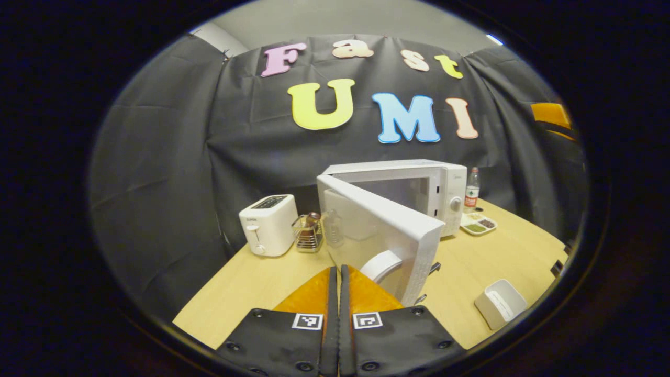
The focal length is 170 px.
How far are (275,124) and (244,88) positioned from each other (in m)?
0.39

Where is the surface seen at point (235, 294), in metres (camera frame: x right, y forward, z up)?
(-0.263, 0.294, -0.308)

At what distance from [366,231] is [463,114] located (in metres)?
1.09

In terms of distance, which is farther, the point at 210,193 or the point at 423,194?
the point at 210,193

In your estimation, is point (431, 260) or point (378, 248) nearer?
point (431, 260)

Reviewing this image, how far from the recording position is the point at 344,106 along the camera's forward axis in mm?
729

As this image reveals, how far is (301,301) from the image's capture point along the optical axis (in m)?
0.09

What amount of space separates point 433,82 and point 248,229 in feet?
4.13

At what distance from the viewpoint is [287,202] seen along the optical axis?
0.57m

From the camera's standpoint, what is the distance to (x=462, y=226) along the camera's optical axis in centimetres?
49.7

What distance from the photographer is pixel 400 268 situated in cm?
12.9

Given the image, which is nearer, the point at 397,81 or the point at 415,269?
the point at 415,269

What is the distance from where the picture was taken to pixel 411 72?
2.237 ft

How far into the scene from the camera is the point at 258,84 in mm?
700

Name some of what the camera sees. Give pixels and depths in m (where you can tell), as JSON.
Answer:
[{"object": "toaster", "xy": [268, 230], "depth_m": 0.464}, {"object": "table", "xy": [251, 285], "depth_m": 0.342}, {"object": "wire rack", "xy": [309, 235]}, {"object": "door", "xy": [380, 239], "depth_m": 0.159}]

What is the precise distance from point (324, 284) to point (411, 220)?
0.09 m

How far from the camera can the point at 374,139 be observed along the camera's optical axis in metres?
0.77

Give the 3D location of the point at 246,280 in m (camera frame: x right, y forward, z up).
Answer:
(-0.253, 0.359, -0.291)
